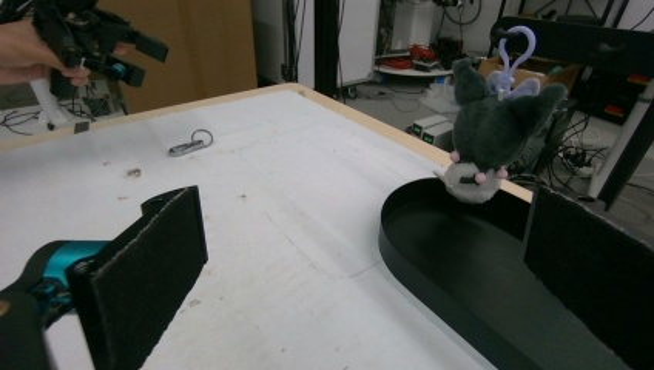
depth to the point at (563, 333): 246 mm.
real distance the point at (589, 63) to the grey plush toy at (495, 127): 71 mm.
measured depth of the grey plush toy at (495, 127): 273 mm.
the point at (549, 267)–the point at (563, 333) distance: 222 mm.
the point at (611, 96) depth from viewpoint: 2107 mm.
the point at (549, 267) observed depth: 82 mm.
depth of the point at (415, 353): 233 mm.
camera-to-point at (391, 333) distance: 246 mm.
